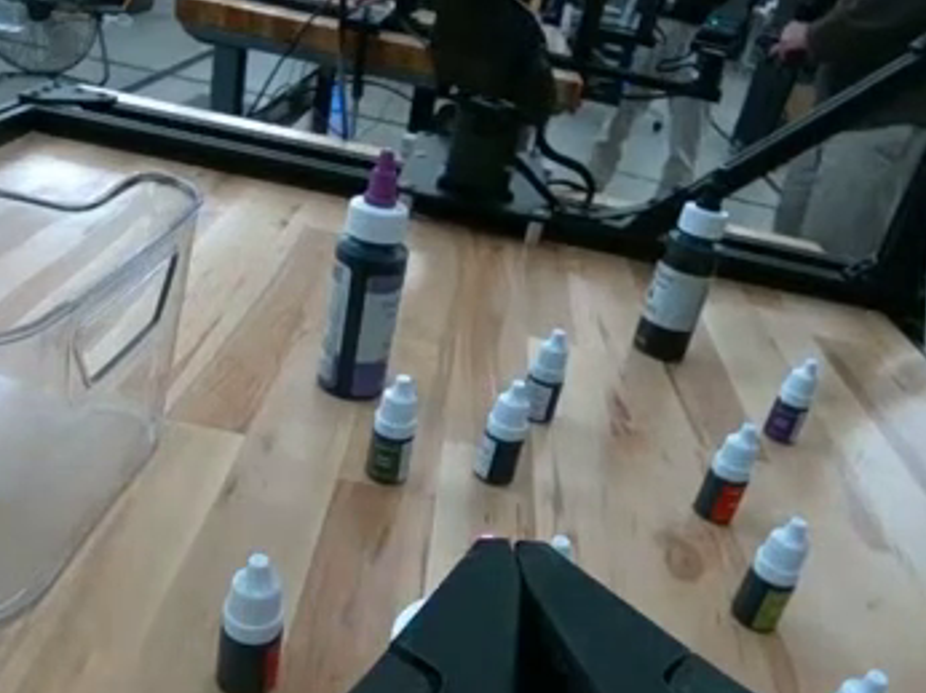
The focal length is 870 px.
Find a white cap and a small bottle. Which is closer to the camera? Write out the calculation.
White cap: pixel (258, 589), depth ≈ 25.0 cm
Small bottle: pixel (769, 584), depth ≈ 33.1 cm
Depths: 25.0 < 33.1
Answer: white cap
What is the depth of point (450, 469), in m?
0.396
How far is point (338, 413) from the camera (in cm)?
41.9
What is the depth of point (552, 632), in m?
0.080
